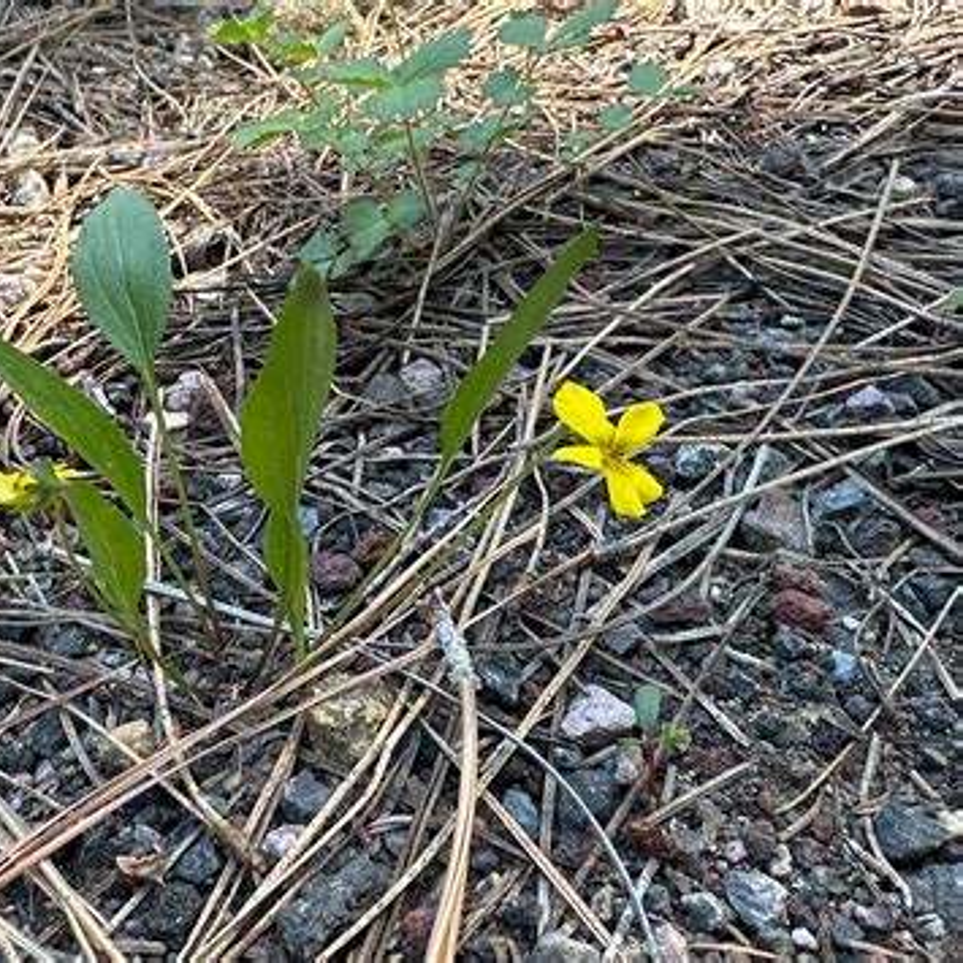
Question: How far away from the viewer does the point at (912, 826) sit? No need to be exact.
Answer: 9 inches.

Question: What's the 3D distance the lance-shaped green leaf at pixel (288, 432) to the green stem at pixel (185, 516)? No need to be exact.
Answer: 1 inch.

Question: What's the z-distance of the lance-shaped green leaf at pixel (288, 432) from the camera? No need to be exact.
Answer: 9 inches.

Question: Give me the range from the camera to the green stem at pixel (185, 516). No need to be exact.
Answer: 9 inches.

